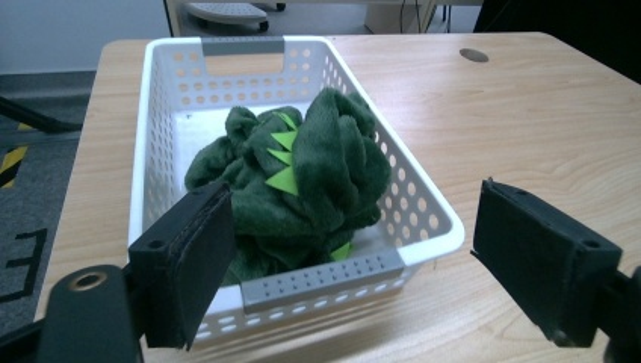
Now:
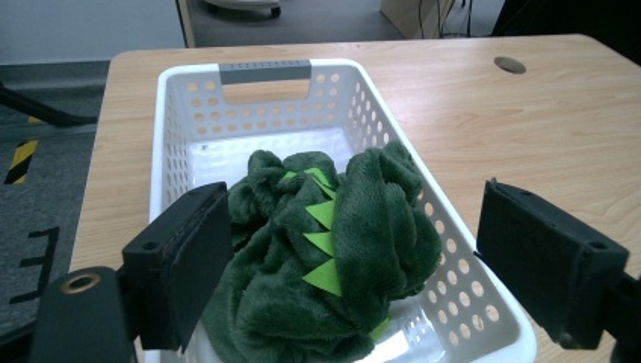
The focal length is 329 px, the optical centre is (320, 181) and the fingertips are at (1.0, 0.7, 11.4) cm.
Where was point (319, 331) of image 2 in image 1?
[281, 228]
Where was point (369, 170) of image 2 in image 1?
[324, 100]
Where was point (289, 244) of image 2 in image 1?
[256, 163]
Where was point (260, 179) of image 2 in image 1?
[236, 126]
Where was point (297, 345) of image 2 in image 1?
[263, 250]
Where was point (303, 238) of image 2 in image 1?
[266, 152]
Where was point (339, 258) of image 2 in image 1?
[295, 163]
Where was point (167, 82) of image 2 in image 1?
[153, 51]
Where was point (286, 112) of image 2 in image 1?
[263, 85]
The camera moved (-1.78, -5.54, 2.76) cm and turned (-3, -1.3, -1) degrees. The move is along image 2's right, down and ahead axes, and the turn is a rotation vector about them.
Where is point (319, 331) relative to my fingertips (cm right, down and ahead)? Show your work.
Same point in image 1: (281, 228)
Lens distortion: small
Without the rotation = (281, 228) rotated by (3, 1.3, 1) degrees = (288, 210)
Disparity in y = 210 - 331 = -121 px
Pixels from centre = 210 - 181 = 29 px
Depth = (focal length · move down - pixels from centre · move ahead) / disparity = (329 · (-5.54) - 29 · 2.76) / (-121) = (-1822.66 - 80.04) / (-121) = -1902.7 / (-121) = 15.7 cm
Right of the camera = (x - centre x) · depth / focal length = (319 - 320) · 15.7 / 329 = 0.0 cm
Down from the camera = (y - centre y) · depth / focal length = (331 - 181) · 15.7 / 329 = 7.2 cm
Offset = (right, down, depth) - fingertips = (0.0, 7.2, 15.7) - (1.0, 0.7, 11.4) = (-1.0, 6.5, 4.3) cm
Between the fingers? no
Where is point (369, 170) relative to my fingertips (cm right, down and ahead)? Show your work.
Same point in image 1: (324, 100)
Lens distortion: small
Without the rotation = (324, 100) rotated by (3, 1.3, 1) degrees = (333, 82)
Disparity in y = 82 - 170 = -88 px
Pixels from centre = 82 - 181 = -99 px
Depth = (focal length · move down - pixels from centre · move ahead) / disparity = (329 · (-5.54) - (-99) · 2.76) / (-88) = (-1822.66 - (-273.24)) / (-88) = -1549.42 / (-88) = 17.6 cm
Right of the camera = (x - centre x) · depth / focal length = (369 - 320) · 17.6 / 329 = 2.6 cm
Down from the camera = (y - centre y) · depth / focal length = (170 - 181) · 17.6 / 329 = -0.6 cm
Offset = (right, down, depth) - fingertips = (2.6, -0.6, 17.6) - (1.0, 0.7, 11.4) = (1.6, -1.3, 6.2) cm
Between the fingers? no
